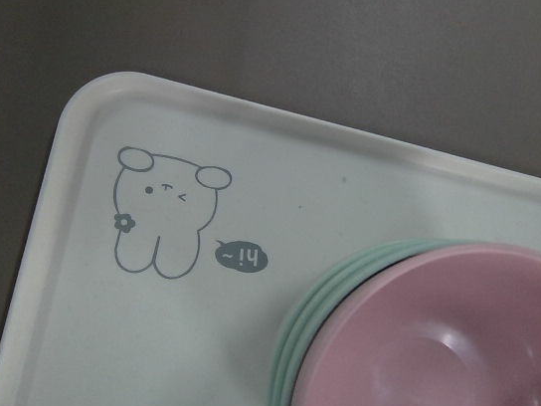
<question>camera to point column 68, row 56 distance pls</question>
<answer>0.235 metres</answer>
<question>Quick one: point column 285, row 8 nearer the lens than the pink bowl @ column 458, row 357?</question>
<answer>no</answer>
<question>How far does point column 183, row 188 lie from the point of view of this shot?</question>
<answer>0.241 metres</answer>
<question>What distance is point column 66, row 303 from the camera at?</question>
<answer>0.226 metres</answer>
<question>does the camera sit more than 0.1 metres from point column 305, row 177</question>
<answer>yes</answer>
<question>Does point column 208, row 3 lie beyond 0.5 metres of the camera?</question>
<answer>no</answer>
<question>Camera distance of point column 195, row 398?</question>
<answer>0.235 metres</answer>
